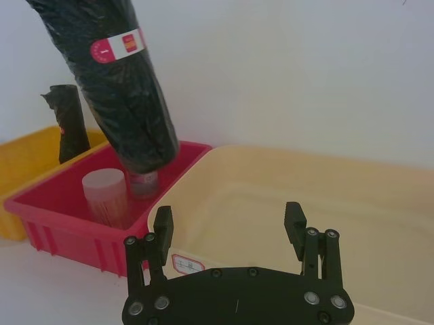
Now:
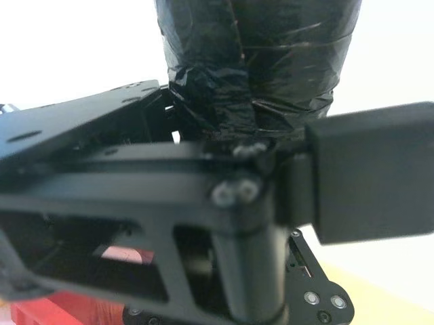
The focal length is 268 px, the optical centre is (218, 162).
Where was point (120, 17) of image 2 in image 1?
out of view
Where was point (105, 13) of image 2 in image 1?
out of view
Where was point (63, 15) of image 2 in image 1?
out of view
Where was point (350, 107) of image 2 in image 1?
out of view
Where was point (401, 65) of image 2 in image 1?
out of view
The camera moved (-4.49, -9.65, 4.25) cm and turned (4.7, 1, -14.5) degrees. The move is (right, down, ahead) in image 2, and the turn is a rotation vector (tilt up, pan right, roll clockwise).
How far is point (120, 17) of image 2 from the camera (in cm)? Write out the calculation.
Match in image 1: out of view, so can't triangulate
Depth by eye ≈ 41.5 cm
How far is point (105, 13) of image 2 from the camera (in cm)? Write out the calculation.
Match in image 1: out of view, so can't triangulate
Depth by eye ≈ 42.4 cm
